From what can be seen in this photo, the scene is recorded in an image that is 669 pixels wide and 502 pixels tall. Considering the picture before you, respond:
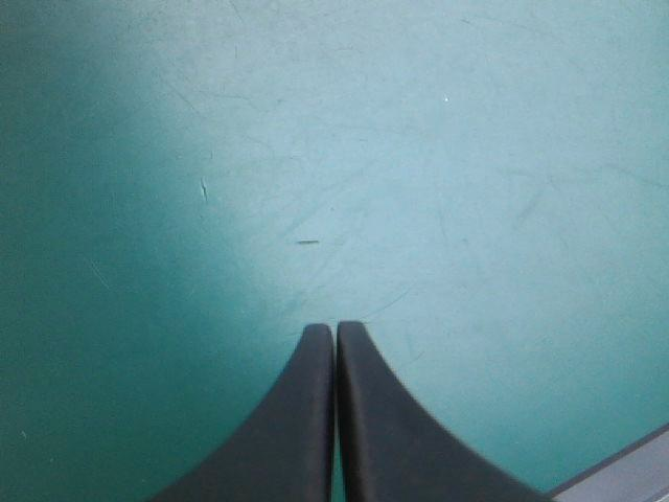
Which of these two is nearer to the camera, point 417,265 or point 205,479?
point 205,479

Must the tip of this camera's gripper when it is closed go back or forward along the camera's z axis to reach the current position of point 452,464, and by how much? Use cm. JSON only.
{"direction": "back", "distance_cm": 5.5}

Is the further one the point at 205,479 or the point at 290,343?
the point at 290,343

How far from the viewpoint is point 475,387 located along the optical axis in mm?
204

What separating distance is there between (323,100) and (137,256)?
0.10 meters

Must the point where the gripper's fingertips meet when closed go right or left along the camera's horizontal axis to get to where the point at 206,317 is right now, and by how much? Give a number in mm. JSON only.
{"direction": "left", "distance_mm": 51}

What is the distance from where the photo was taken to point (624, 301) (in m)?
0.21

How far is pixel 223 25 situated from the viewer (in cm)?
23.5

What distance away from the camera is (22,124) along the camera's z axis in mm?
219

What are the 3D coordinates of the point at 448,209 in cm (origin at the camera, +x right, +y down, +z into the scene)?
(5.0, -0.7, 21.9)

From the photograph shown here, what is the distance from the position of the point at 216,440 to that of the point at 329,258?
0.08m

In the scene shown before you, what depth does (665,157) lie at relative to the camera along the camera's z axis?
230mm

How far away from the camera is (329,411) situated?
0.09 metres

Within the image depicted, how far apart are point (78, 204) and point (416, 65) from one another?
0.16m

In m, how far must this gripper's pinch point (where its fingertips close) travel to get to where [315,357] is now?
0.02

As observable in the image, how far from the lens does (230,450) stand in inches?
2.76

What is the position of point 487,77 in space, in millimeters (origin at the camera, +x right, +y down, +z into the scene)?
(71, -67, 235)

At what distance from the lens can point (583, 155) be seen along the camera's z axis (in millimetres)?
228

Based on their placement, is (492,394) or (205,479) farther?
(492,394)

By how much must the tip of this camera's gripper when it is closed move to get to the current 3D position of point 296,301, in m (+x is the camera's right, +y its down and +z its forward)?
(-0.015, -0.001, 0.088)

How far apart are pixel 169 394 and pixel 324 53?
158 millimetres

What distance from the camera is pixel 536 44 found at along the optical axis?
24.0 centimetres

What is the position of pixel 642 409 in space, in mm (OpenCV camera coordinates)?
(122, 72, 205)

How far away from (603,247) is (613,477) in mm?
89

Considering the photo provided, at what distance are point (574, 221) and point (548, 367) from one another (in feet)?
0.20
